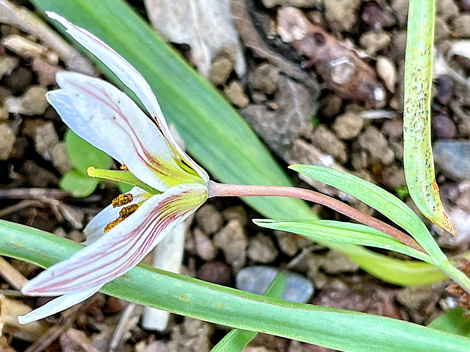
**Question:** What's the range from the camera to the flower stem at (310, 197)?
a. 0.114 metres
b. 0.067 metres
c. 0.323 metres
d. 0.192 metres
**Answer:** b. 0.067 metres

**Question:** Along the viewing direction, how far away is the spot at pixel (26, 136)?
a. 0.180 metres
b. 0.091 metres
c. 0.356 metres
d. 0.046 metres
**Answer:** b. 0.091 metres

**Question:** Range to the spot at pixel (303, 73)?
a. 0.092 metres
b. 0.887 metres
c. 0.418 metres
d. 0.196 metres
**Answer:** a. 0.092 metres

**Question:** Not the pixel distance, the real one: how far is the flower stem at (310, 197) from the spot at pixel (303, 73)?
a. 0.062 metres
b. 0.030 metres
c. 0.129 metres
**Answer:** b. 0.030 metres

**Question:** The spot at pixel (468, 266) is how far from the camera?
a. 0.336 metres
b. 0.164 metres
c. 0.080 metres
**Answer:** c. 0.080 metres

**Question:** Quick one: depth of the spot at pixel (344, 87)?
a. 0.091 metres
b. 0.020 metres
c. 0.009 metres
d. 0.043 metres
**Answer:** a. 0.091 metres

